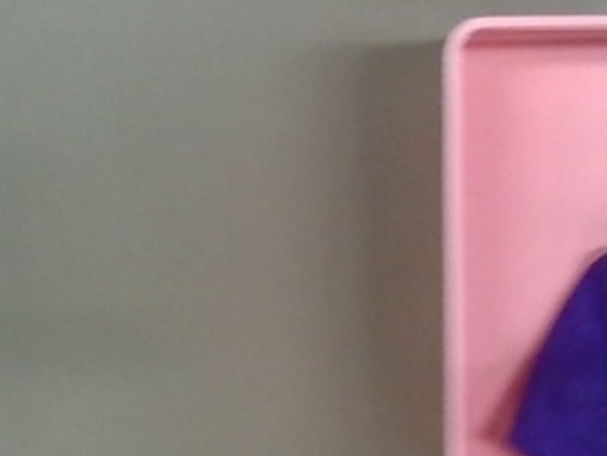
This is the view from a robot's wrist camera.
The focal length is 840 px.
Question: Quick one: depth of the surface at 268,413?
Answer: 0.509 meters

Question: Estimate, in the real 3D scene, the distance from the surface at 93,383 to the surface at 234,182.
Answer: 0.152 meters

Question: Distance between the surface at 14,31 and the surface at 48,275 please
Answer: 0.135 meters

